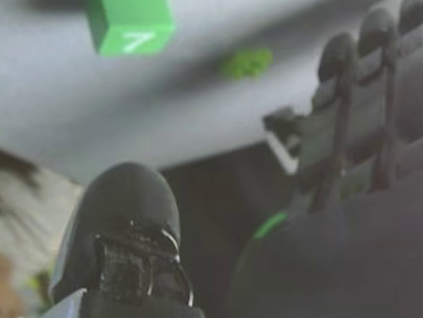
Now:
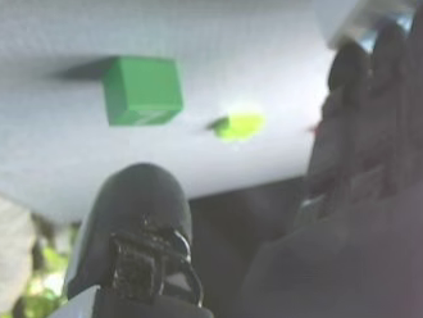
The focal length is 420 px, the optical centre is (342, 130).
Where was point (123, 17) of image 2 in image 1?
out of view
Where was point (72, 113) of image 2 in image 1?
[63, 52]
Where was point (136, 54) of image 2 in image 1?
out of view
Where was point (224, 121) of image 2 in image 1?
[228, 57]
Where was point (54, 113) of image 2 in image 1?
[44, 52]
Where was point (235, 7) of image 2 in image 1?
out of view
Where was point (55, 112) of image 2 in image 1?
[45, 51]
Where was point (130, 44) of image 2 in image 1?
out of view
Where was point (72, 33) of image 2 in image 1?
out of view
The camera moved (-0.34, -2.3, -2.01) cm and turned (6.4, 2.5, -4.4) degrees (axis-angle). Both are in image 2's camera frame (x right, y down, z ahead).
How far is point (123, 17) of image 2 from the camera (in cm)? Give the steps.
Match in image 1: out of view, so can't triangulate
Depth by eye ≈ 19.4 cm
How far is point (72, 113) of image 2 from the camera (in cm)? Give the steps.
Match in image 1: (63, 52)
Lens distortion: small
With the camera's turn undone = (63, 52) rotated by (-6.4, -2.5, 4.4) degrees = (46, 76)
Parallax in y = 76 − 113 = -37 px
Pixels from centre = 76 − 130 = -54 px
Depth = (focal length × move down − pixels from centre × move ahead) / parallax = (420 × (-2.3) − (-54) × (-2.01)) / (-37) = (-966 − 108.54) / (-37) = -1074.54 / (-37) = 29.0 cm
